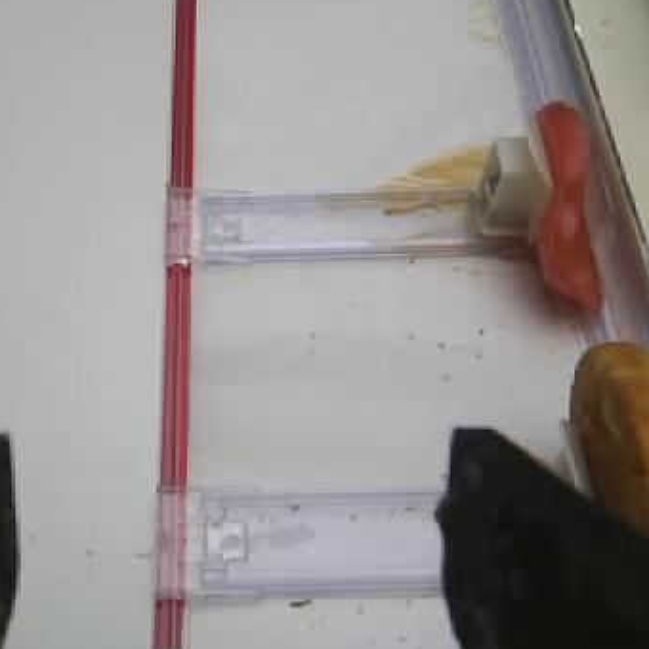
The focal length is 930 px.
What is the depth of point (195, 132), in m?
0.434
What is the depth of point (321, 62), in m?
0.457
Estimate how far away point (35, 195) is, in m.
0.412
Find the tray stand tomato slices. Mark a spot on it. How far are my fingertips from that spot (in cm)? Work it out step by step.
Where the fingertips would meet: at (233, 497), depth: about 12.1 cm
Tray stand tomato slices: at (565, 228), depth: about 34.8 cm
Ahead = object depth - fingertip depth = 34.8 - 12.1 = 22.7 cm
Right of the fingertips: about 12.5 cm
Down from the fingertips: about -4.8 cm
Total distance = sqrt(ahead^2 + right^2 + down^2) = sqrt(22.7^2 + 12.5^2 + (-4.8)^2) = 26.4 cm
